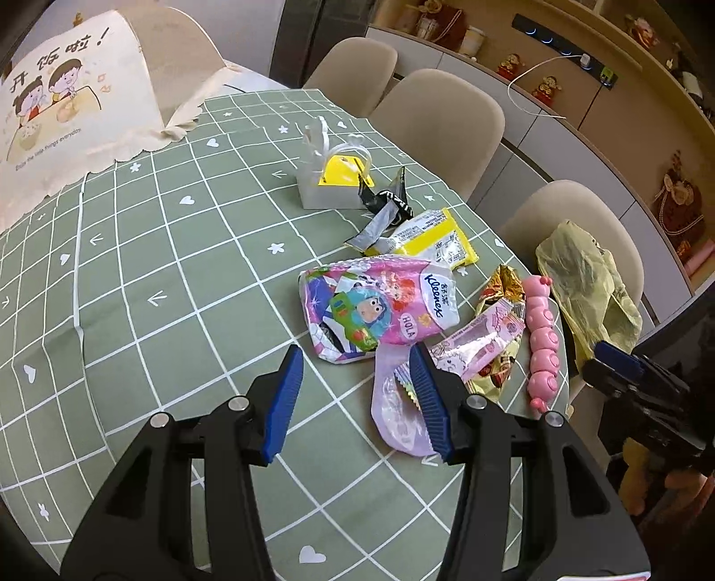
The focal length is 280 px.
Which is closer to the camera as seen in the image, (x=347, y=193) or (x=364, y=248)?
(x=364, y=248)

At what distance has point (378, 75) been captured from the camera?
2.747ft

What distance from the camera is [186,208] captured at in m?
0.205

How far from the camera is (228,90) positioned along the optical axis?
38.7cm

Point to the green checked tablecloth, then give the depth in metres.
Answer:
(178, 277), 0.169 metres

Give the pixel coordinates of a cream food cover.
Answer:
[75,103]

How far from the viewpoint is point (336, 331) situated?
0.558ft

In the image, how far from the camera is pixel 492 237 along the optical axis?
31.5 cm

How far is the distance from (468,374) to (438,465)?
6.6cm

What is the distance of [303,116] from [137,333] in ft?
1.238

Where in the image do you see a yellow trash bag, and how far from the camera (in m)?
[581,286], 0.264 m

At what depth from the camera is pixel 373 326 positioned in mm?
177

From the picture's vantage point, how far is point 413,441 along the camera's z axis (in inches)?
5.95

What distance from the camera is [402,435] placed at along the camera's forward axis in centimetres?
15.1

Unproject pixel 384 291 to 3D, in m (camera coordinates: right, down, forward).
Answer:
(0.019, 0.005, 0.185)

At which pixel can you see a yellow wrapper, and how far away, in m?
(438, 242), 0.236 m

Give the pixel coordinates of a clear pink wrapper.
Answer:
(397, 407)

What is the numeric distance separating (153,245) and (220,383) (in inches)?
4.97

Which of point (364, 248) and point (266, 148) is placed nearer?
point (364, 248)

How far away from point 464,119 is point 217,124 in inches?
27.33

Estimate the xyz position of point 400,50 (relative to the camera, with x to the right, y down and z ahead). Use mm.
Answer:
(185, -953, 804)

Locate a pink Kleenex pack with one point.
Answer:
[380, 304]

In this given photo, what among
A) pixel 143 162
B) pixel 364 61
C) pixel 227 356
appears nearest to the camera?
pixel 227 356
